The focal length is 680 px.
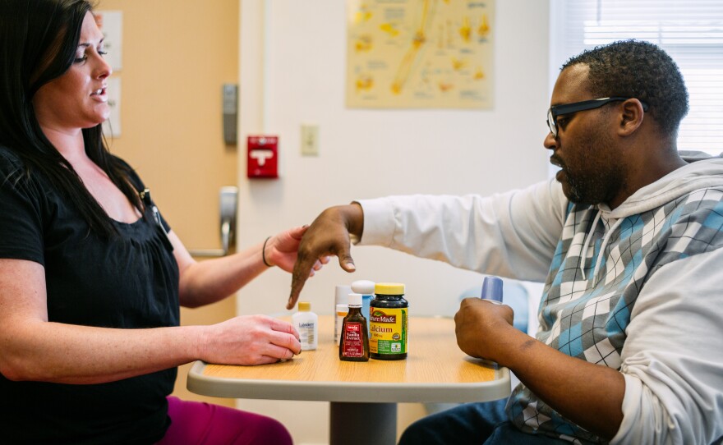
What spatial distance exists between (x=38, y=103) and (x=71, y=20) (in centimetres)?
22

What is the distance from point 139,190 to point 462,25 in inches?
62.6

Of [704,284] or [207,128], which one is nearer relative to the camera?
[704,284]

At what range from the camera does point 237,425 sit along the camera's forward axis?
5.95 ft

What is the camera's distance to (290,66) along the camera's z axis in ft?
9.41

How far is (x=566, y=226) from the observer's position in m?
1.76

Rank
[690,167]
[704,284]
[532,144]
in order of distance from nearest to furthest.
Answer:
1. [704,284]
2. [690,167]
3. [532,144]

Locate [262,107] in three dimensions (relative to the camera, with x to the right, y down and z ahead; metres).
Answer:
(-0.42, -0.49, 2.88)

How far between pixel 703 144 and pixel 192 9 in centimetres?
234

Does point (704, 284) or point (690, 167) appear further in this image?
point (690, 167)

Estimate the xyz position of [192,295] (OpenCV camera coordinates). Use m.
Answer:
(-0.53, 0.23, 2.11)

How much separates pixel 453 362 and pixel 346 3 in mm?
1869

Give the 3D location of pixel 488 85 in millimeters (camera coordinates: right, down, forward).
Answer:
(537, -579, 2859)

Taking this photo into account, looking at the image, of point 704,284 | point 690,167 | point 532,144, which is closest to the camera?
point 704,284

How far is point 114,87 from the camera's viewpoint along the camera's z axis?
316cm

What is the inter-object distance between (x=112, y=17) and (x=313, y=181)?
1254 mm

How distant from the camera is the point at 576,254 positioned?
5.35 ft

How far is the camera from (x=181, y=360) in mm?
1414

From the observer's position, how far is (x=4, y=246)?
4.42 feet

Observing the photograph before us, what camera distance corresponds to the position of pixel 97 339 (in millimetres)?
1371

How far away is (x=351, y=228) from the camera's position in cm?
194

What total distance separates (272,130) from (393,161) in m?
0.53

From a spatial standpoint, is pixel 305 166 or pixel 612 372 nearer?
pixel 612 372
